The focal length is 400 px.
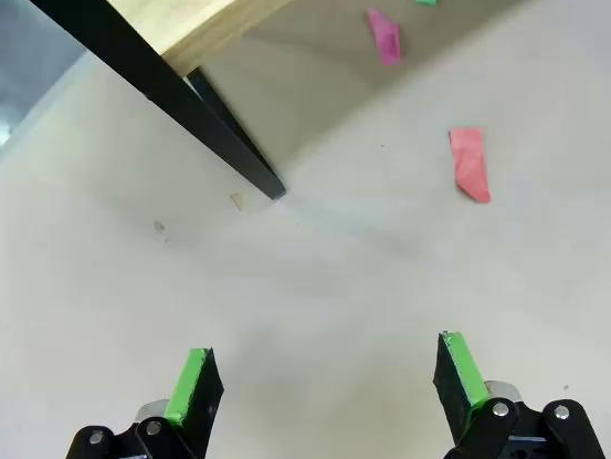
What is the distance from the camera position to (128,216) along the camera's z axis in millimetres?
272

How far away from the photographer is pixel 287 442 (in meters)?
0.234

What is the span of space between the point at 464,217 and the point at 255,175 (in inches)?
5.06

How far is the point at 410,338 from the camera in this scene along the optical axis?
23.0 cm

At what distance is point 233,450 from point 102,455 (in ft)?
0.600

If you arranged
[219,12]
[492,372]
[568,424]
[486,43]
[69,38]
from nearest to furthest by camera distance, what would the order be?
1. [568,424]
2. [219,12]
3. [492,372]
4. [486,43]
5. [69,38]

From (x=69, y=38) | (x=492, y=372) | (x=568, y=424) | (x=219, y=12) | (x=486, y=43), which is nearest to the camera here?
(x=568, y=424)

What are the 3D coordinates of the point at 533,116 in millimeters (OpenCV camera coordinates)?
(154, -76, 233)

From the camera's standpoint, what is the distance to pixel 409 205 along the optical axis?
0.789 ft

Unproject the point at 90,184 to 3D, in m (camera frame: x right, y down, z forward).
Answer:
(-0.168, -0.036, 0.282)

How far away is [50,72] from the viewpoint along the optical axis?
1.472 meters

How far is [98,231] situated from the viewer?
0.275 metres

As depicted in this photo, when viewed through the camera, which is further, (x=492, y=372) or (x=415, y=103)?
(x=415, y=103)

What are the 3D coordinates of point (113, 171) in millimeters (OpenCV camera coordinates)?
(-146, -44, 279)

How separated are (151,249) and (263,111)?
12.3cm

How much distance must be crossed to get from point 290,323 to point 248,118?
5.47 inches

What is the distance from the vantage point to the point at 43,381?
0.269m

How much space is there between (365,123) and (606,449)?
0.290 m

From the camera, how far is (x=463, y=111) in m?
0.242

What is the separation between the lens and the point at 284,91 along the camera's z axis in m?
0.265

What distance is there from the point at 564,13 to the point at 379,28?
0.156 meters

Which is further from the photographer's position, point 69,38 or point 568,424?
point 69,38

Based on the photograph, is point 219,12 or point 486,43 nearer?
point 219,12
